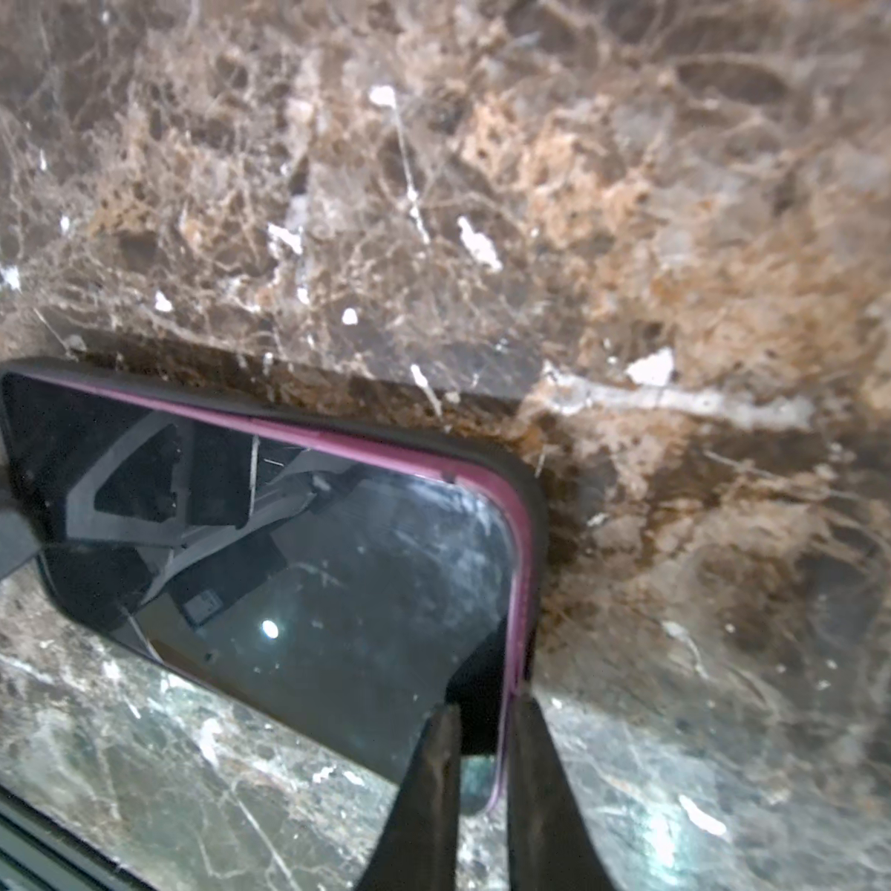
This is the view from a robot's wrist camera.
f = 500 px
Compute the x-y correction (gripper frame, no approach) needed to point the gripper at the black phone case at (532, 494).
To center the black phone case at (532, 494) on the tool axis, the gripper moves 0.4 inches to the right and 1.5 inches up.

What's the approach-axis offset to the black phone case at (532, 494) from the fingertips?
The black phone case at (532, 494) is 0.6 inches ahead.

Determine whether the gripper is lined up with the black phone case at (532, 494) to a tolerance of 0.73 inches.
No.

